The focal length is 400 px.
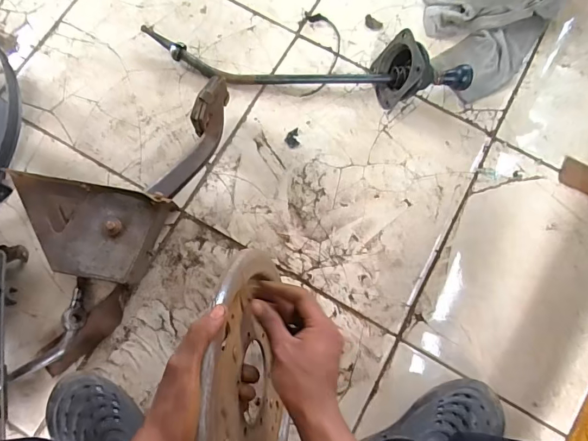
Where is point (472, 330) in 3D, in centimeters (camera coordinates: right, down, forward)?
(28.3, 17.6, 67.0)

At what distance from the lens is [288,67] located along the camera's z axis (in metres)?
0.72

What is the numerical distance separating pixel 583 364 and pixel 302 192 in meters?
0.51

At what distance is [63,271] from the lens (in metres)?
0.56

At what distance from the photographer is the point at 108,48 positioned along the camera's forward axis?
0.69 m

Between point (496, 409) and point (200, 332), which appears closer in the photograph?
point (200, 332)

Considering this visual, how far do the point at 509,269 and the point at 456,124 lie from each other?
0.26 m

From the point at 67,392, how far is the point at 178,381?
1.107ft

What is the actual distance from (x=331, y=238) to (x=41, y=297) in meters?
0.48

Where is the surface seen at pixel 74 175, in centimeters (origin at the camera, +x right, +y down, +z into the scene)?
(-37.2, -7.6, 64.8)

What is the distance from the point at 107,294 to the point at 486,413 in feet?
1.92

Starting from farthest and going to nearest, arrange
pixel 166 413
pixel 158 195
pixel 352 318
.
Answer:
1. pixel 352 318
2. pixel 158 195
3. pixel 166 413

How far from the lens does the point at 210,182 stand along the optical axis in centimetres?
67.6

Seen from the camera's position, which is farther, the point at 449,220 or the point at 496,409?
the point at 449,220

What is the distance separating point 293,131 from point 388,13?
11.57 inches

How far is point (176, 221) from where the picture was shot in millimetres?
657

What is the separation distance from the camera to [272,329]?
42.1 cm

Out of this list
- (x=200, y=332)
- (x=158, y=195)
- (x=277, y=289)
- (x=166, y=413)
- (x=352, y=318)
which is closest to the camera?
(x=166, y=413)

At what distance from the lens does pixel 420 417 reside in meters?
0.57

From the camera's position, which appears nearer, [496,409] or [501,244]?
[496,409]

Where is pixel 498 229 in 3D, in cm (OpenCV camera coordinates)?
(33.9, 1.5, 70.6)

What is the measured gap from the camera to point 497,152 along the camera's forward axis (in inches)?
29.05

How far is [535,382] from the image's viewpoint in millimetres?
661
